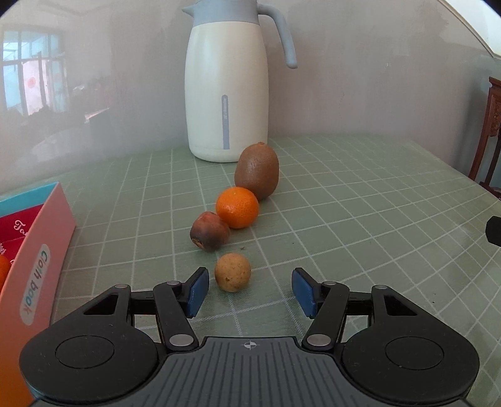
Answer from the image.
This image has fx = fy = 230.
how wide the small tan round fruit seen at 232,271 is (mm)? Format: JSON Answer: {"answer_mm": 25}
From this vantage point, how far off is the smaller orange fruit seen at 237,205 (mm)? Format: JSON Answer: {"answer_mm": 200}
Which is nearer in depth, the small tan round fruit seen at 232,271 or the dark brown fruit seen at 256,172? Format: JSON Answer: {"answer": "small tan round fruit"}
